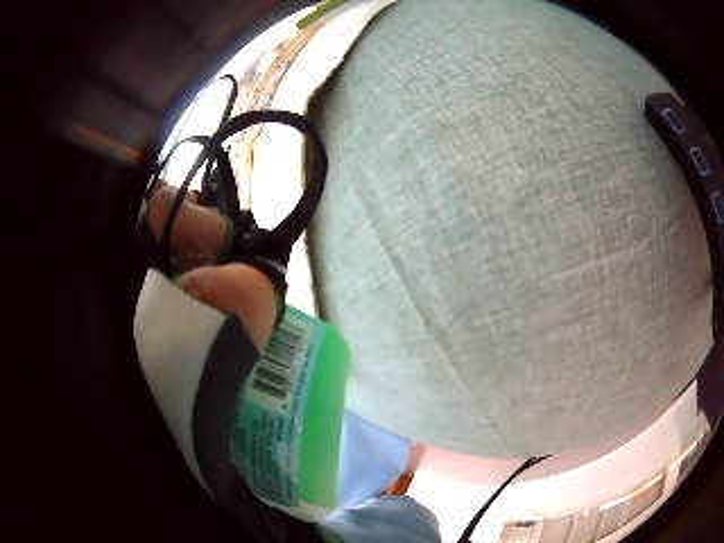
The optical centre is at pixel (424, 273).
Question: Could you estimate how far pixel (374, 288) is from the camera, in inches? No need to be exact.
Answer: 4 inches

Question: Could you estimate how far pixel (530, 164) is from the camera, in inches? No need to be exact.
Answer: 2 inches

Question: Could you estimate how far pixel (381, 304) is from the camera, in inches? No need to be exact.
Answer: 4 inches

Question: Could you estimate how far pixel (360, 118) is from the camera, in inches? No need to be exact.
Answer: 3 inches

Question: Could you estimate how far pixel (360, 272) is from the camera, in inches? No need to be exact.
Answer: 4 inches

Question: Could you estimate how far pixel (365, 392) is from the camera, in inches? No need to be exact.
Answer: 7 inches

